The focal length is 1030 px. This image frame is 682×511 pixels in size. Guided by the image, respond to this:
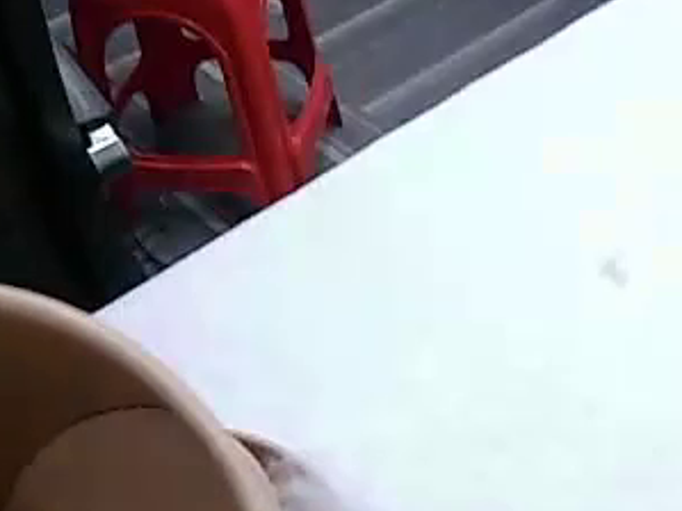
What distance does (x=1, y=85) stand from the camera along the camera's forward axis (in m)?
0.725

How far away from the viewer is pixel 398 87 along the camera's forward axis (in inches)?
76.20

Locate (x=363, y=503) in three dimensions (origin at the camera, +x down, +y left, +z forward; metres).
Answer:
(0.104, -0.010, 0.424)

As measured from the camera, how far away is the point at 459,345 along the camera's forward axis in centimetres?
47.5

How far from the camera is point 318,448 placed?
17.68 inches

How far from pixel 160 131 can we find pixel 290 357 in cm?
138.3

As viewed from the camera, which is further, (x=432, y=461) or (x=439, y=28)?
(x=439, y=28)

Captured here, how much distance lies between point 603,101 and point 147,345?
279 millimetres

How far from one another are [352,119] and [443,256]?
4.550ft

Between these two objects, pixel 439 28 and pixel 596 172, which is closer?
pixel 596 172

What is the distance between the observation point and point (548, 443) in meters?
0.428

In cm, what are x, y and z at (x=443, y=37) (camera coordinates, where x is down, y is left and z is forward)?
(-41.1, -19.5, 202.0)

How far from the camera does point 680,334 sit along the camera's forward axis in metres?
0.456

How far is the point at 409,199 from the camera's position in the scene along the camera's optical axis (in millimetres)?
552

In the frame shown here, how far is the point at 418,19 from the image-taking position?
207.8 centimetres

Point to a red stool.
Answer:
[199, 69]

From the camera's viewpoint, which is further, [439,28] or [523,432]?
[439,28]

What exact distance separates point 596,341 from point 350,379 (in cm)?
11.2
